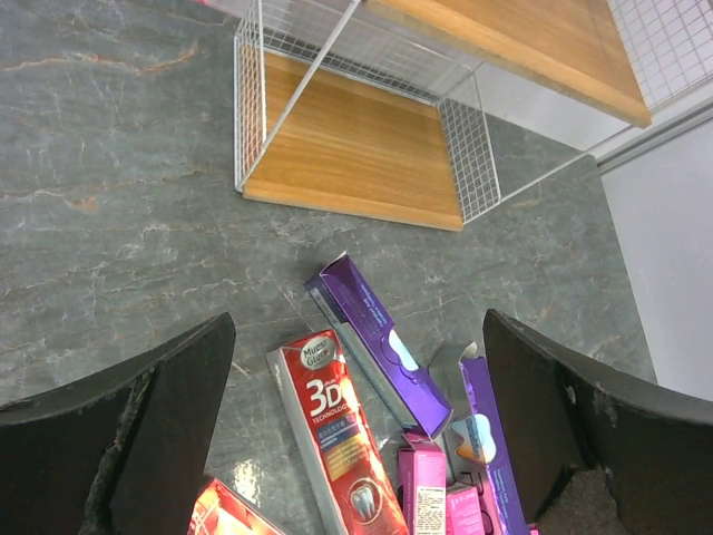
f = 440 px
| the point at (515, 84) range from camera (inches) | 25.9 |
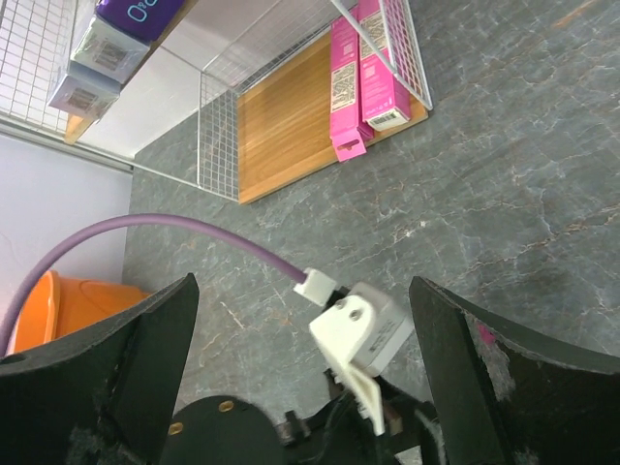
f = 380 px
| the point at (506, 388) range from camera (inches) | 3.1 |
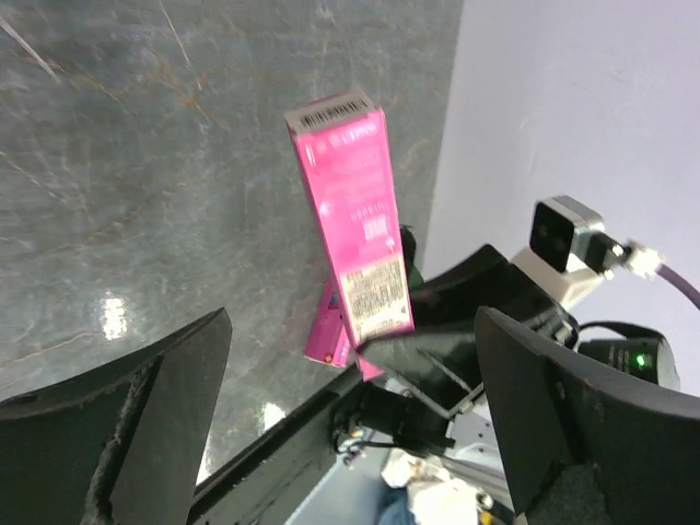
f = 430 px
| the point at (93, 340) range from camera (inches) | 9.4 |
